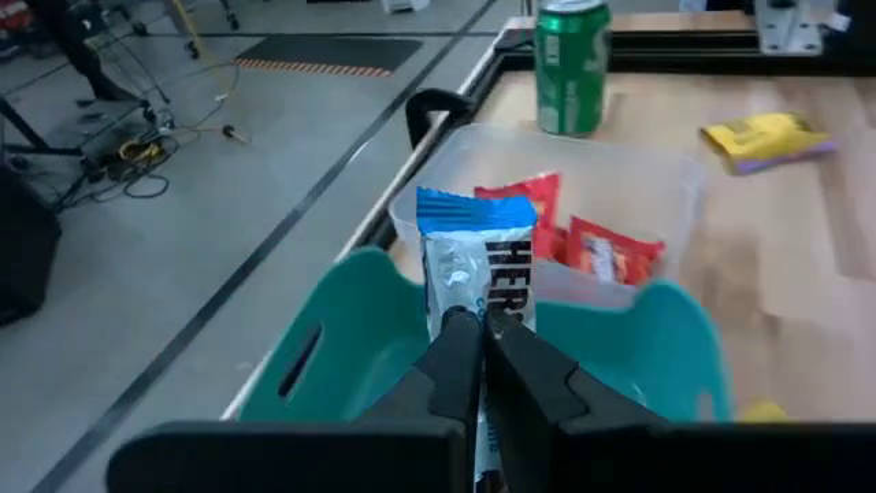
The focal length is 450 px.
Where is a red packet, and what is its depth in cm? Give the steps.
Pixel: (616, 258)
Edges: (566, 242), (652, 267)
Size in the image = sqrt((652 - 566)**2 + (267 - 242)**2) = 90 px
Physical size ~ 5.9 cm
Depth = focal length * physical size / size in the image = 450 * 5.9 / 90 = 29.5 cm
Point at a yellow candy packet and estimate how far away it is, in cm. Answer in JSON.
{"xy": [761, 141], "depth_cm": 37.2}
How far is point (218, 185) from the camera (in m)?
2.142
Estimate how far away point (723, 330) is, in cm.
27.6
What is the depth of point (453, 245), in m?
0.106
